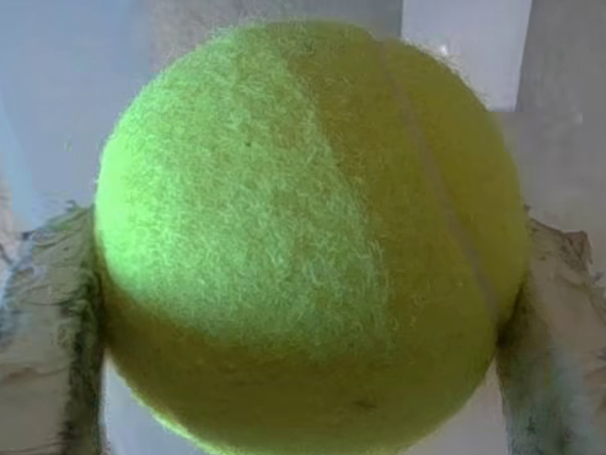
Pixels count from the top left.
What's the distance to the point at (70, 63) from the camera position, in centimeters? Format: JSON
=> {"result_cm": 20.6}
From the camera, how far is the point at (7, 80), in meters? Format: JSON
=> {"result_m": 0.209}
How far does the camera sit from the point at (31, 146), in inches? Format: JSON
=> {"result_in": 8.7}
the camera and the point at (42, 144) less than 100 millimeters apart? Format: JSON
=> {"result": false}
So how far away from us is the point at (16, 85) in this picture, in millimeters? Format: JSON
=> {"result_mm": 210}
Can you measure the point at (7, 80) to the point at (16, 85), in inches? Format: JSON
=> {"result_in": 0.1}
